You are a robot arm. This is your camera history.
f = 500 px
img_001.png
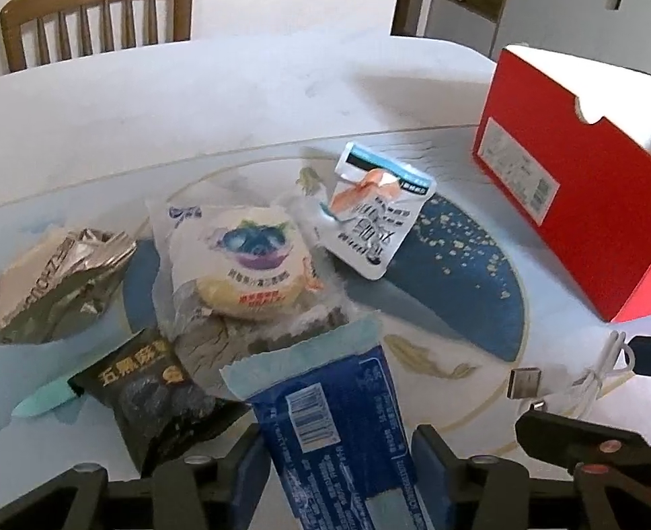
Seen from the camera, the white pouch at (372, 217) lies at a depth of 32.5 cm.
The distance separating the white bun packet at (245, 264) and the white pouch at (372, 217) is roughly 11.2 cm.
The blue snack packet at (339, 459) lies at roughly 13.6 cm from the camera.
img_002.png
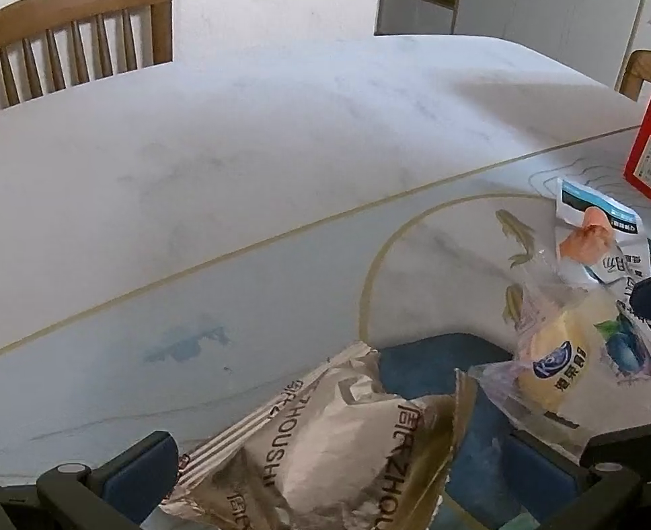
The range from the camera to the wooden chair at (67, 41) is 88.3 cm.
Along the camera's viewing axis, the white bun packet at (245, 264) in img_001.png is 24.2 cm out.
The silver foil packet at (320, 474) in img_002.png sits 11.6 cm from the camera.
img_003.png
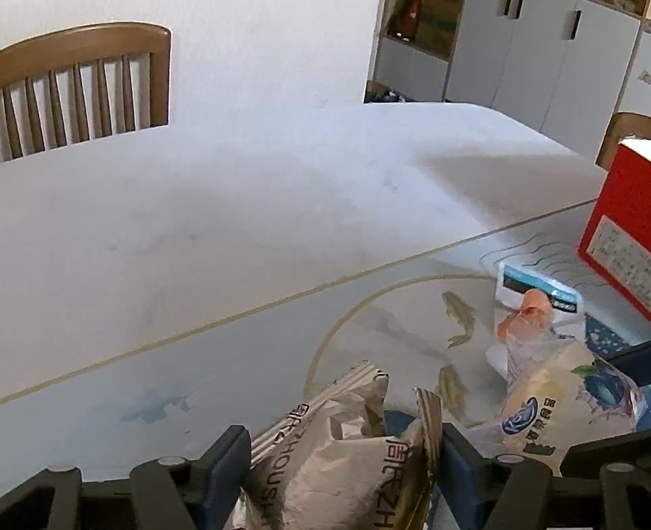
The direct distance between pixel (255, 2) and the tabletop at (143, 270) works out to 102.3 cm.
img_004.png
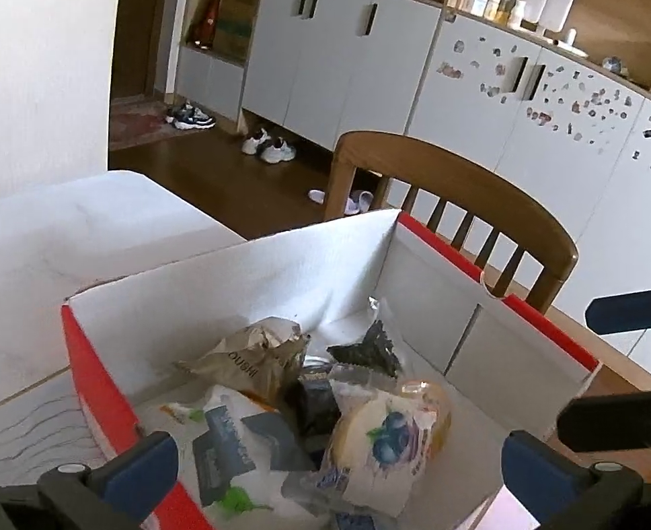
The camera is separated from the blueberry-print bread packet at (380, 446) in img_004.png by 27.0 cm.
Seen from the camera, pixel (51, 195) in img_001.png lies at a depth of 33.8 cm.
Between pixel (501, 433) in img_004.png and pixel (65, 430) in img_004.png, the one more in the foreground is pixel (65, 430) in img_004.png.
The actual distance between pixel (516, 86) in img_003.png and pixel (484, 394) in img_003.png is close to 244.3 cm.
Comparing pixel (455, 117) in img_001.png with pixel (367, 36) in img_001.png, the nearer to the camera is pixel (455, 117) in img_001.png.
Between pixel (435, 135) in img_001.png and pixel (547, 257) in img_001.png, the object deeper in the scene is pixel (435, 135) in img_001.png.
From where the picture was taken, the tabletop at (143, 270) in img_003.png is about 32.0 cm away.
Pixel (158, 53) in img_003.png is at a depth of 99.2 cm.
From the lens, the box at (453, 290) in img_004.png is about 39.6 cm away.
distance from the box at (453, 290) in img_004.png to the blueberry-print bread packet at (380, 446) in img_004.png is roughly 16.7 cm
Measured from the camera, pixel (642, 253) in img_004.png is 155.9 cm away.
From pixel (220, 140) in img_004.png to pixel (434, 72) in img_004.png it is 133.0 cm.
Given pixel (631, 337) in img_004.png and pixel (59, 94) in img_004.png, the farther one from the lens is pixel (631, 337) in img_004.png.
